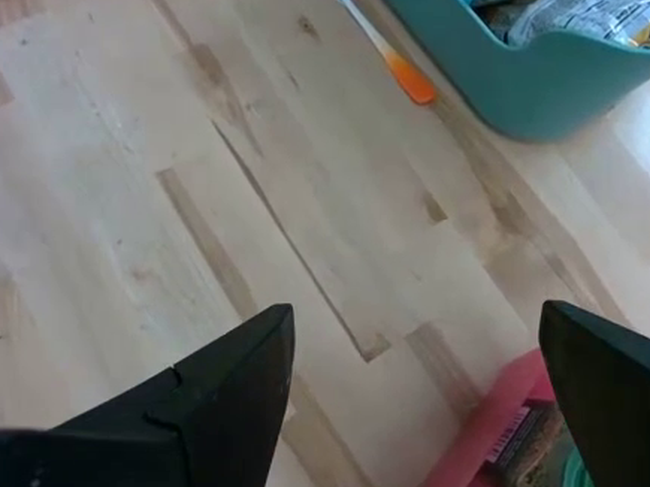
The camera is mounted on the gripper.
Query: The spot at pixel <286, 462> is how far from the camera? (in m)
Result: 0.249m.
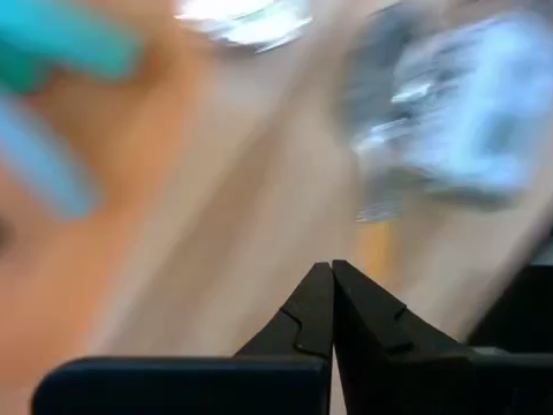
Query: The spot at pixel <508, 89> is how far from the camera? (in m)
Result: 0.145m.
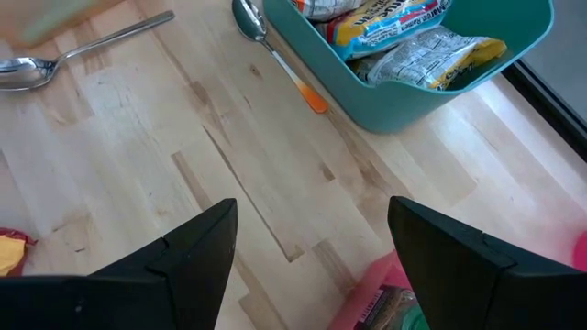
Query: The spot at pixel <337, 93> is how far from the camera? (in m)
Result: 0.319m.
